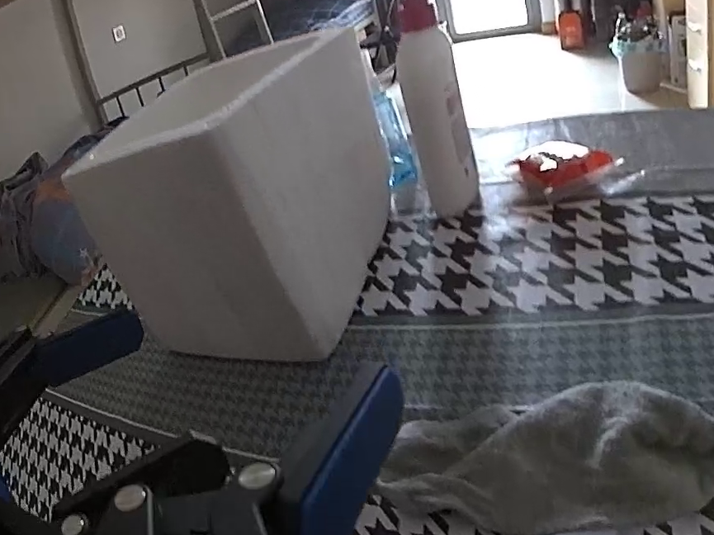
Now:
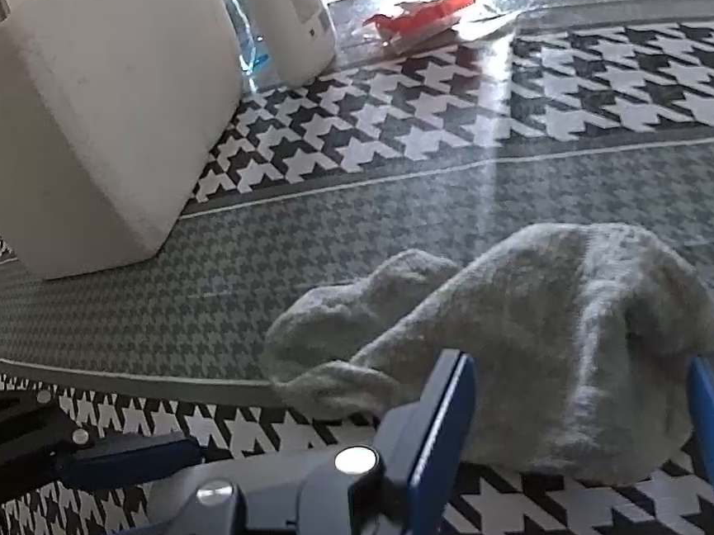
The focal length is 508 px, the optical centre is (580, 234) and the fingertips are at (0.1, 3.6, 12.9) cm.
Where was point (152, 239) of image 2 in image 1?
[327, 345]
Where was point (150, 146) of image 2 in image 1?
[329, 261]
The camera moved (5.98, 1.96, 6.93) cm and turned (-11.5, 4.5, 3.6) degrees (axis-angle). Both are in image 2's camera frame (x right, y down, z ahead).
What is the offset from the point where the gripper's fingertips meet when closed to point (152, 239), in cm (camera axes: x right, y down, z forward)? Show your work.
Match in image 1: (327, 345)
Lens distortion: too large to triangulate
Estimated depth ≈ 20.0 cm
Right of the camera ≈ -23.0 cm
Down from the camera ≈ 0.2 cm
Offset = (right, down, depth) − fingertips = (-23.0, 0.2, 20.0) − (0.1, 3.6, 12.9) = (-23.1, -3.4, 7.1) cm
Between the fingers? no
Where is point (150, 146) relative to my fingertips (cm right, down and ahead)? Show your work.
Match in image 1: (329, 261)
Lens distortion: too large to triangulate
Estimated depth ≈ 20.0 cm
Right of the camera ≈ -23.6 cm
Down from the camera ≈ -4.8 cm
Offset = (right, down, depth) − fingertips = (-23.6, -4.8, 20.0) − (0.1, 3.6, 12.9) = (-23.7, -8.4, 7.1) cm
Between the fingers? no
